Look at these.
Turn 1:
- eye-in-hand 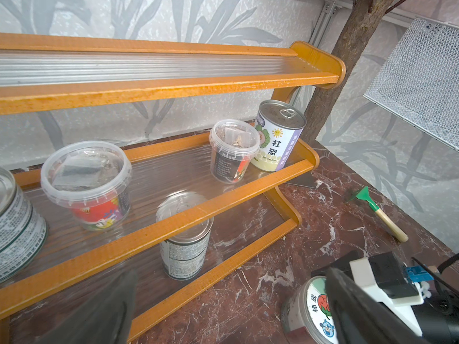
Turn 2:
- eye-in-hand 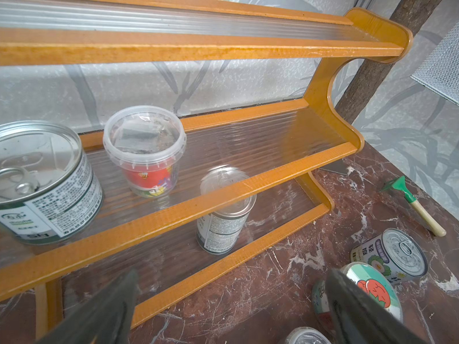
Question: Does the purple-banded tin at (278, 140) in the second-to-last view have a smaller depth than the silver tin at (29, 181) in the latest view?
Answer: No

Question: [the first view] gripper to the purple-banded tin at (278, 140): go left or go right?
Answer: Right

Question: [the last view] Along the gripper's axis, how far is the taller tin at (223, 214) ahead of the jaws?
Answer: 12.1 cm

